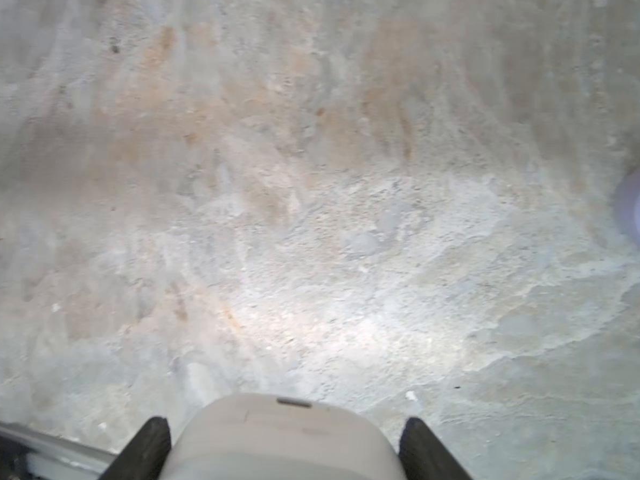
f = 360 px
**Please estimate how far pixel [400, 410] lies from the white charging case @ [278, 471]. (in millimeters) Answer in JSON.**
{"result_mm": 183}

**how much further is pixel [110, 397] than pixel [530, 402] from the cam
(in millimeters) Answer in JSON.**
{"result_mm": 86}

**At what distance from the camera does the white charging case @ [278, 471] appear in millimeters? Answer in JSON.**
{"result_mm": 77}

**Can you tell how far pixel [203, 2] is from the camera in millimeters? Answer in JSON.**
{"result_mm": 221}

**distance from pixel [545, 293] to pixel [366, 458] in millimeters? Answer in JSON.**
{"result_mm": 168}

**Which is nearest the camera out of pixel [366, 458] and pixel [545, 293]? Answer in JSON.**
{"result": "pixel [366, 458]"}

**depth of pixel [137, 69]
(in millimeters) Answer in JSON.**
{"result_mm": 241}

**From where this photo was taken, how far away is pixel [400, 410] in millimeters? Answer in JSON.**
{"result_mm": 241}

